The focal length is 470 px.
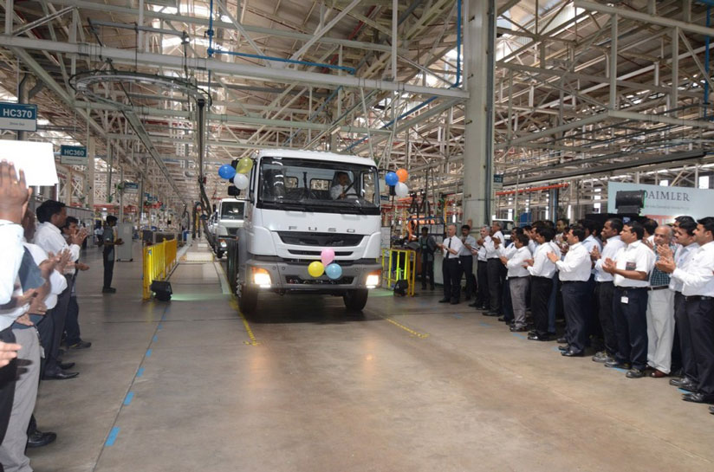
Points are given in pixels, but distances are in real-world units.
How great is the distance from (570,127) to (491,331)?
24.5ft

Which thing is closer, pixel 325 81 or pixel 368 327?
pixel 368 327

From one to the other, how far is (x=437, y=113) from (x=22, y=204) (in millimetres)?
11135

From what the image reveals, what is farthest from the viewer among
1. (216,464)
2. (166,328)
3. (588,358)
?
(166,328)

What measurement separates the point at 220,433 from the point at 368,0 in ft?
33.6

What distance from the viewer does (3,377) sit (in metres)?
2.26

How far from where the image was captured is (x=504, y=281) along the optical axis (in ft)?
29.5

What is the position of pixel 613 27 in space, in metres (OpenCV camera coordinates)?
(5.20, -4.24, 9.61)

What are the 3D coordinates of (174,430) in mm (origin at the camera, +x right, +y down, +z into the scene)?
(-1435, 1533, 3721)

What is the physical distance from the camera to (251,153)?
28.8 metres

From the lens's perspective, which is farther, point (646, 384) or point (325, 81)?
point (325, 81)

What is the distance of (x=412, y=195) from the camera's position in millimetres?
20422

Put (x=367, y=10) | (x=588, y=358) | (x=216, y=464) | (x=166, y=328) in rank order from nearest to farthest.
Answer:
(x=216, y=464) → (x=588, y=358) → (x=166, y=328) → (x=367, y=10)

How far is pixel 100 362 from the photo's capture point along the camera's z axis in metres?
5.56

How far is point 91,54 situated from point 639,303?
9723 millimetres

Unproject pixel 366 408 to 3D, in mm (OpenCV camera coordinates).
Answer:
(82, 1552, 4258)

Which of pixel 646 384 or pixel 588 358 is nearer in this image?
pixel 646 384

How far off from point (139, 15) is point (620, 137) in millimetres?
13953

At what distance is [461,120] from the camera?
20781 mm

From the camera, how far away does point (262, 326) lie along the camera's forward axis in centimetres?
768

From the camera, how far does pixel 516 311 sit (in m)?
7.78

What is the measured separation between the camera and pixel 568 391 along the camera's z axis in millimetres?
4828

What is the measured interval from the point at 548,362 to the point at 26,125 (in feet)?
33.9
